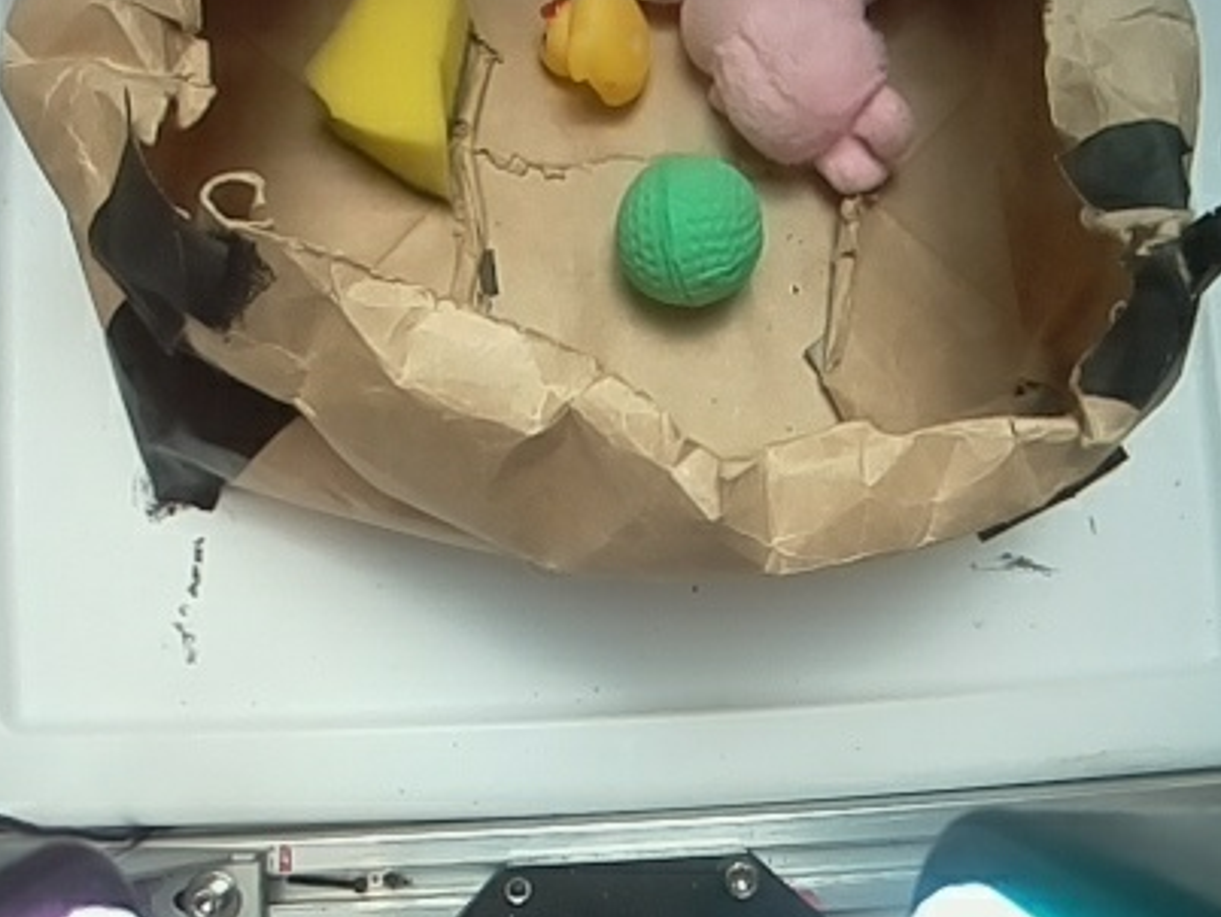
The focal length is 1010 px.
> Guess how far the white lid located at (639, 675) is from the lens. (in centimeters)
Around 27.4 centimeters
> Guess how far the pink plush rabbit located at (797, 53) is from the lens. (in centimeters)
Around 25.8 centimeters
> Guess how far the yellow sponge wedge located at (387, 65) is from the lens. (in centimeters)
Around 26.6 centimeters
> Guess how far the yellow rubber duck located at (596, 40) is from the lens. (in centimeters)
Around 27.5 centimeters
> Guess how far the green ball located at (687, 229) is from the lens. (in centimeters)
Around 25.8 centimeters
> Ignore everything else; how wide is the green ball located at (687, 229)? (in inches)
Around 1.5 inches
